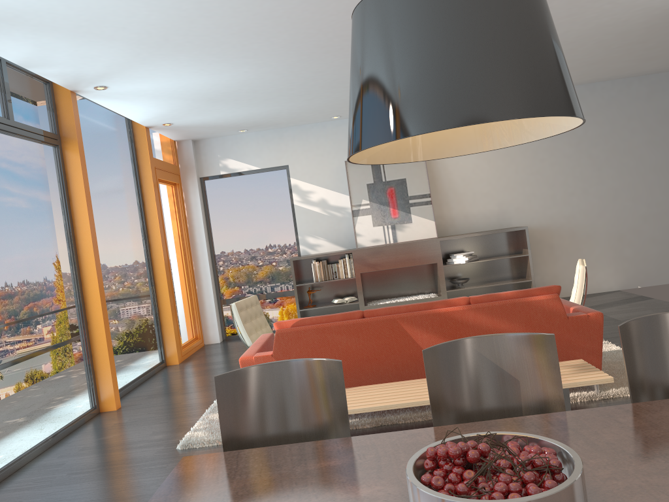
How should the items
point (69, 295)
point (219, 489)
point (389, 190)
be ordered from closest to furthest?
point (219, 489)
point (69, 295)
point (389, 190)

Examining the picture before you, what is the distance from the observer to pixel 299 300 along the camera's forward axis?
8.46 meters

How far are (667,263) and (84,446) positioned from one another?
8.22m

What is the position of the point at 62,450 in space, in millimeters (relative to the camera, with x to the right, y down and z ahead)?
(-2178, 1638, 4637)

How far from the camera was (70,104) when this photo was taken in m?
5.61

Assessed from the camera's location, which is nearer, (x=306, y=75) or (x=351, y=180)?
(x=306, y=75)

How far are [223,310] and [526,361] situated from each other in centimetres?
742

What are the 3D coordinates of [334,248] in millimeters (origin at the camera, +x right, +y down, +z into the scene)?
(-5, 43, 8938)

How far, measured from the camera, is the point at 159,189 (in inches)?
306

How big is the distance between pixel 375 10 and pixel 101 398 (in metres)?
5.39

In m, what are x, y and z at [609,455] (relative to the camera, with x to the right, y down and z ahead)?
(0.77, 0.58, 1.61)

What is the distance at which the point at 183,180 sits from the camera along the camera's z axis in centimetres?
888

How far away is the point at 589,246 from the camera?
8.77m

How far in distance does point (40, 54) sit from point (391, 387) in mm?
3728

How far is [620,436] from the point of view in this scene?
173cm

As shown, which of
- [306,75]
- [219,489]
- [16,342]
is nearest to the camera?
[219,489]

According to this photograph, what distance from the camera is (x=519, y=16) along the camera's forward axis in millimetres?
1197

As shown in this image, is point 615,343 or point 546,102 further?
point 615,343

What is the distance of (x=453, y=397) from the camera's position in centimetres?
214

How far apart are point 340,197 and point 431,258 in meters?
1.74

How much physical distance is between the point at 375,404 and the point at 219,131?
600 cm

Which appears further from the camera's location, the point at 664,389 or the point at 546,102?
the point at 664,389

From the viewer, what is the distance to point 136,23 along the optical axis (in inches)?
167
